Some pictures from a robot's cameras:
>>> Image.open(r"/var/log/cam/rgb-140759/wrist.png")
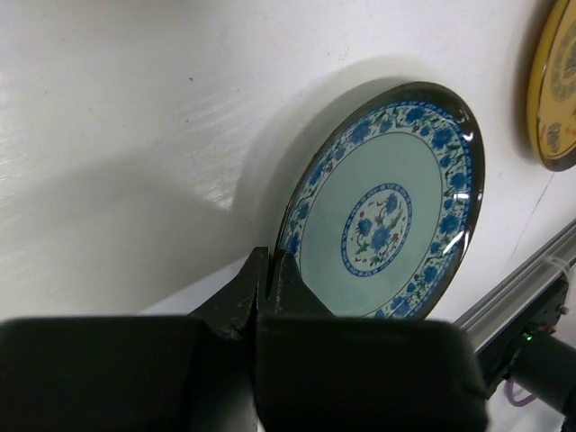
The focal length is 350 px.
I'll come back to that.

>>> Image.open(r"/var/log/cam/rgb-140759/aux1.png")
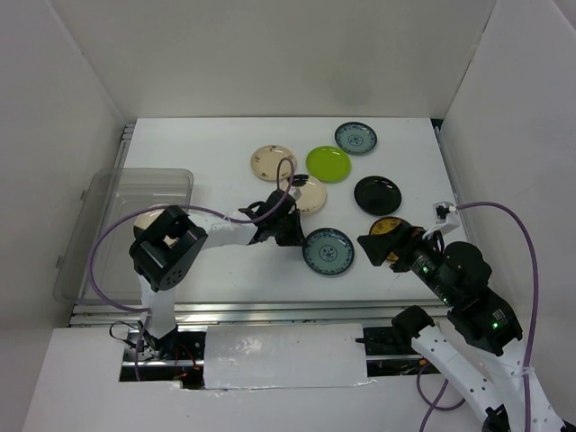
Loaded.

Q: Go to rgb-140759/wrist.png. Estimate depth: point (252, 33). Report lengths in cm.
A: About 12.4 centimetres
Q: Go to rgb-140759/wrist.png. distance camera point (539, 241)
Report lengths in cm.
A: About 33.9 centimetres
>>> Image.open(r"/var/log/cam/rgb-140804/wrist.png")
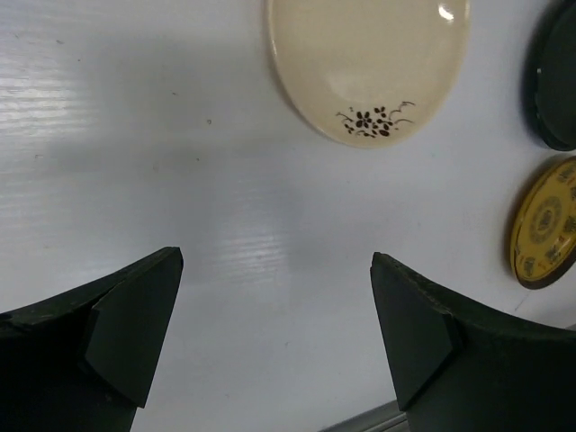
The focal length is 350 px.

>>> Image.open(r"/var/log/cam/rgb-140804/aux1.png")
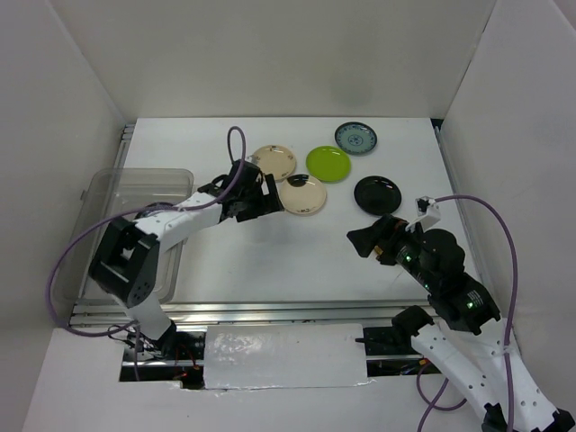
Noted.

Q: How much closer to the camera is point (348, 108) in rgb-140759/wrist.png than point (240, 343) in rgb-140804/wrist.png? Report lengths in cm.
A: 10.3 centimetres
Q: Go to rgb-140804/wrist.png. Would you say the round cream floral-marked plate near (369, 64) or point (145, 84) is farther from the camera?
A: The round cream floral-marked plate near (369, 64)
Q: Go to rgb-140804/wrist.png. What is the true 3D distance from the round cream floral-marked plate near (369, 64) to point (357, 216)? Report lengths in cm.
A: About 10.9 centimetres
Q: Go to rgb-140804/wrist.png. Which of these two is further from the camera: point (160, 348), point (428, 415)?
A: Point (160, 348)
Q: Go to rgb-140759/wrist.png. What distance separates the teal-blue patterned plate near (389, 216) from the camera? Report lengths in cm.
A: About 19.4 centimetres
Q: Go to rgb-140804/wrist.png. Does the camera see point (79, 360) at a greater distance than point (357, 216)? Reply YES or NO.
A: NO
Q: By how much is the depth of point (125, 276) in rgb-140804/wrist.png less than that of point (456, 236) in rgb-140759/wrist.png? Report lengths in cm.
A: 11.6 centimetres
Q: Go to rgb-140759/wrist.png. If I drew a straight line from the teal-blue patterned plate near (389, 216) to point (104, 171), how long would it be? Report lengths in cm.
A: About 14.1 centimetres
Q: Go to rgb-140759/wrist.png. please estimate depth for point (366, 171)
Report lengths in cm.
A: About 17.3 centimetres
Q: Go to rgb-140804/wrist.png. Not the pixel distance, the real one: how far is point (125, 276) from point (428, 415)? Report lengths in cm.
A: About 9.4 centimetres
